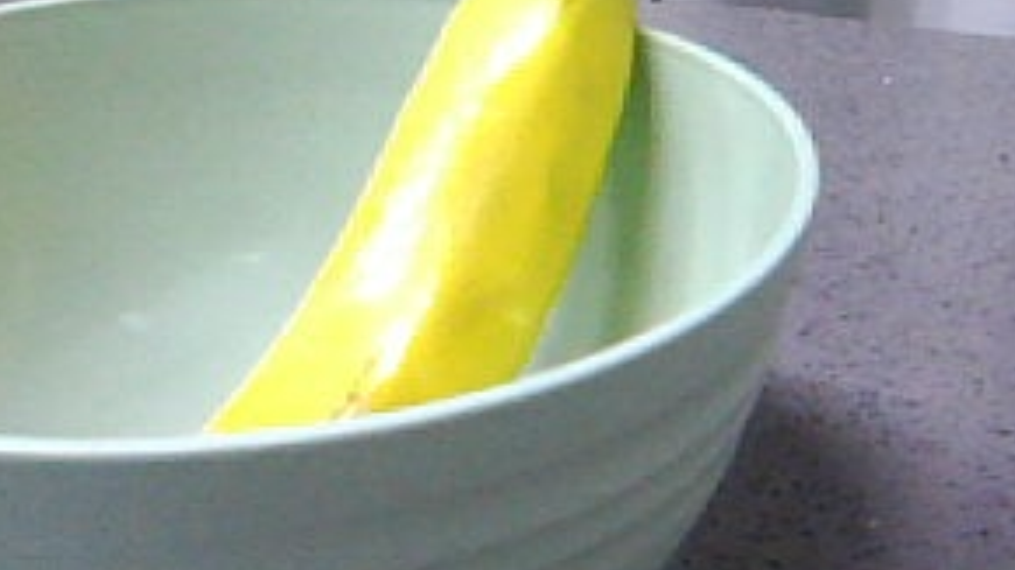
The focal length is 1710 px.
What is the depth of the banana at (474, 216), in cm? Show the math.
Physical size ≈ 4.2 cm
Edge pixels: (380, 161), (570, 273)
Size in pixels = √((570 - 380)² + (273 - 161)²) = 221 px
Depth = focal length × physical size / size in pixels = 1710 × 4.2 / 221 = 32.5 cm
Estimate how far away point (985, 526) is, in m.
0.362
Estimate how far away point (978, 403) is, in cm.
40.7
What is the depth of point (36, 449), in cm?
20.6
